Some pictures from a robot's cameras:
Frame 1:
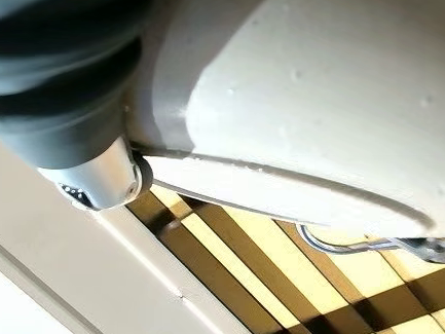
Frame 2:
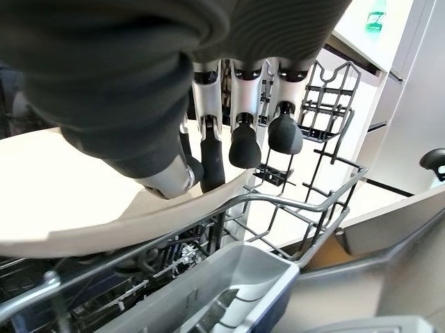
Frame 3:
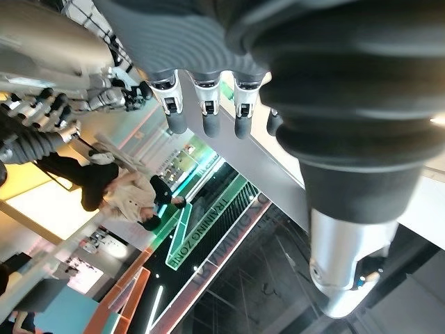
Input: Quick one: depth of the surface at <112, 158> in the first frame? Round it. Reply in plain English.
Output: The surface at <112, 158> in the first frame sits about 9 centimeters away.
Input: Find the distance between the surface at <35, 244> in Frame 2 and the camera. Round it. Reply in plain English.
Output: Depth: 8 centimeters.
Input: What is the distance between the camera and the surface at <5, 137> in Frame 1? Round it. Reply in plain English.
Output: Its depth is about 7 centimeters.
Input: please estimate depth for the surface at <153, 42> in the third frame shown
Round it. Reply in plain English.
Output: 8 centimeters from the camera.
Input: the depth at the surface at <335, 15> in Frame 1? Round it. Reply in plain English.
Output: 7 centimeters or so.
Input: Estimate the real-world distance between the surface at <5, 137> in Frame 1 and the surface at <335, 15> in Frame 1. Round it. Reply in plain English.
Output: They're about 8 centimeters apart.
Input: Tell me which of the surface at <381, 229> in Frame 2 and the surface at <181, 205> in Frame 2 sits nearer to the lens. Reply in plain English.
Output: Pretty sure it's the surface at <181, 205> in Frame 2.
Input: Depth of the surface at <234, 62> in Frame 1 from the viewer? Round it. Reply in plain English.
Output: 8 centimeters, roughly.
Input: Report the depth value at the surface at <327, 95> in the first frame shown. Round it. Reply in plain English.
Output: The camera is 8 centimeters from the surface at <327, 95> in the first frame shown.
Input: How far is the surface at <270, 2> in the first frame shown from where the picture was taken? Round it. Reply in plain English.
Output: Maybe 7 centimeters.
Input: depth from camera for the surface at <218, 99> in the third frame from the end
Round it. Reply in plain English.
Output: About 8 centimeters.
